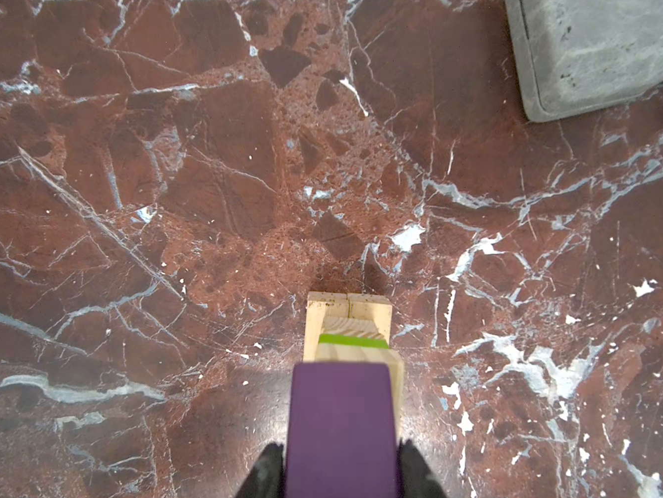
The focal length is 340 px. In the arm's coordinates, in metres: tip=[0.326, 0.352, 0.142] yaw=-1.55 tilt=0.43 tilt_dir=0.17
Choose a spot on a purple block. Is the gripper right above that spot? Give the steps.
Purple block: pixel (343, 482)
Spot straight below the gripper: (331, 459)
Offset right in the picture: about 0.004 m
Offset up in the picture: about 0.002 m
Picture right, in the arm's axes = (cos(yaw), sin(yaw)) = (cos(-1.55), sin(-1.55)) = (0.021, -1.000)
Picture up, in the arm's axes = (-sin(yaw), cos(yaw)) = (1.000, 0.021)
Move = offset right * picture right + offset up * picture up = 0.004 * (0.021, -1.000) + 0.002 * (1.000, 0.021) = (0.002, -0.004) m
New position = tip + move = (0.326, 0.352) + (0.002, -0.004) = (0.328, 0.348) m
Length of the move = sqrt(0.002^2 + (-0.004)^2) = 0.004 m
Lined up (within 0.02 m)? 0.004 < 0.02, so yes
